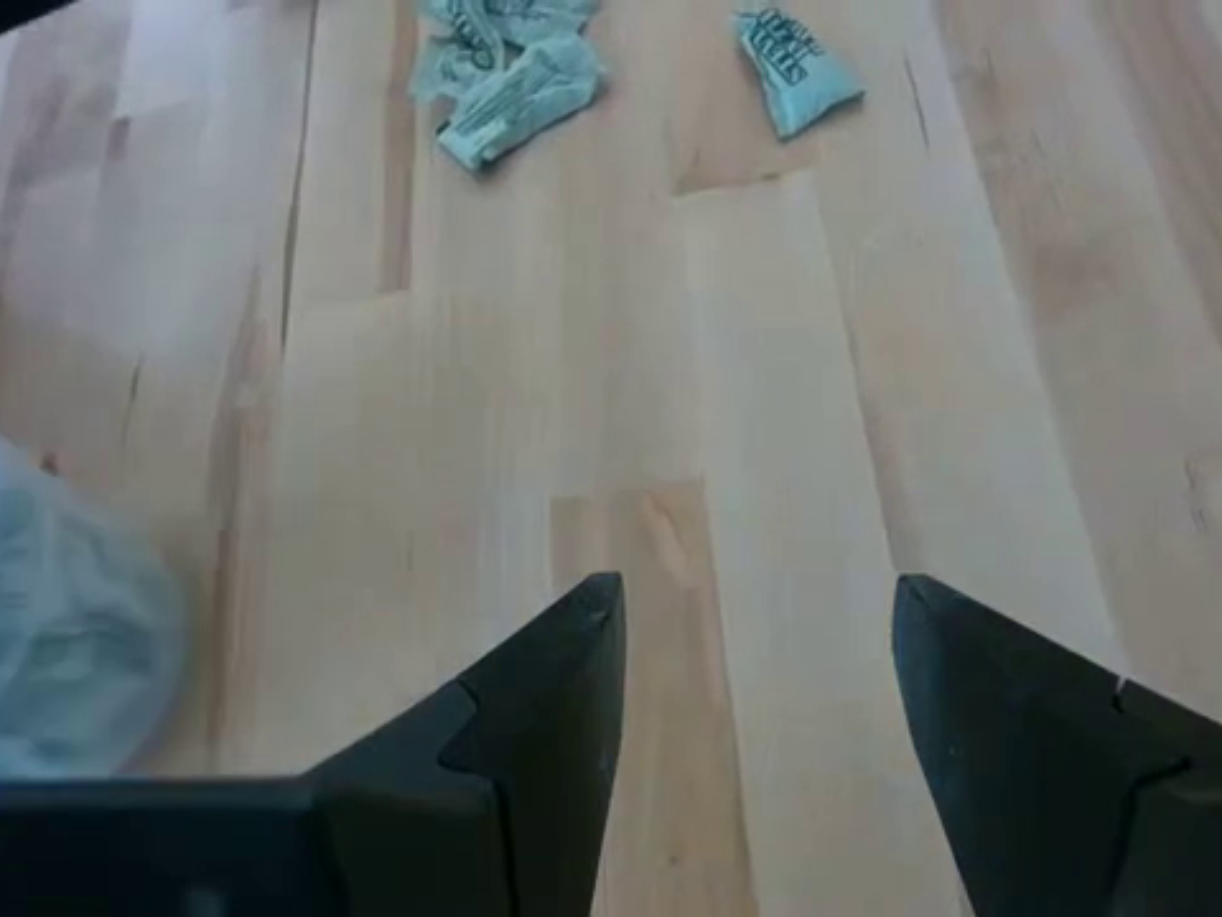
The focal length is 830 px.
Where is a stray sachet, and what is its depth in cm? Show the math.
Pixel: (546, 87)
Opposite edges: (444, 145), (595, 54)
Size in pixels = sqrt((595 - 444)**2 + (145 - 54)**2) = 176 px
True size ~ 5.9 cm
Distance = focal length * true size / size in pixels = 830 * 5.9 / 176 = 27.8 cm
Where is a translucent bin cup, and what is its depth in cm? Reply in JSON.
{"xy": [26, 663], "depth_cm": 18.2}
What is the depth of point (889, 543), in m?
0.20
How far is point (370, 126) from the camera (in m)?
0.29
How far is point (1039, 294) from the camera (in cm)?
21.9
